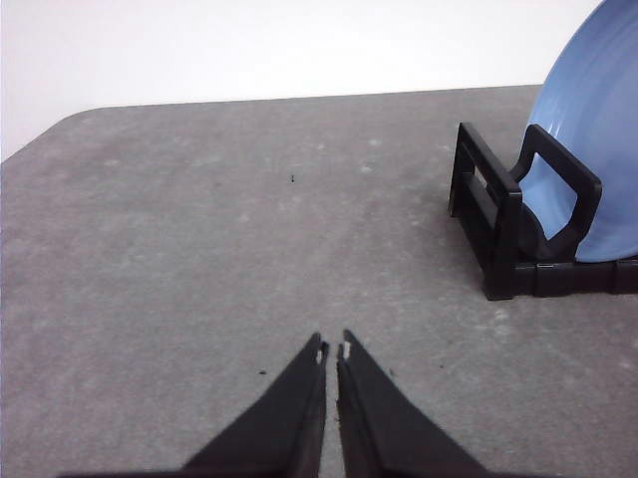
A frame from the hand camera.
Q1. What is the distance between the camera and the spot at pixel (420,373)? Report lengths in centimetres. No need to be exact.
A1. That's 25 cm.

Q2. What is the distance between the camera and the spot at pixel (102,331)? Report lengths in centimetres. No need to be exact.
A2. The depth is 29 cm.

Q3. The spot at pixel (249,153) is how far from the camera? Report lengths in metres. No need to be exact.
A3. The camera is 0.53 m from the spot at pixel (249,153).

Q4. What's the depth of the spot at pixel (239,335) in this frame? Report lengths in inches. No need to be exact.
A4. Approximately 11 in.

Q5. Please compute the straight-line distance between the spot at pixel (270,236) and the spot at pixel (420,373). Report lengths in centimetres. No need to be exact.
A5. approx 18 cm

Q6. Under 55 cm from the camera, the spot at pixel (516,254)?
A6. Yes.

